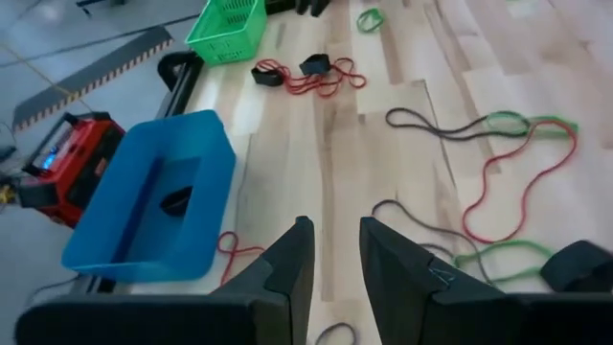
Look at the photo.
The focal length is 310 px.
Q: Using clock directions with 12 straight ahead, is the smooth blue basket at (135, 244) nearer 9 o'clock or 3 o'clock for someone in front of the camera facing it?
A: 3 o'clock
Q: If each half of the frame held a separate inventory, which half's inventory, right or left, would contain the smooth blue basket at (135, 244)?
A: Left
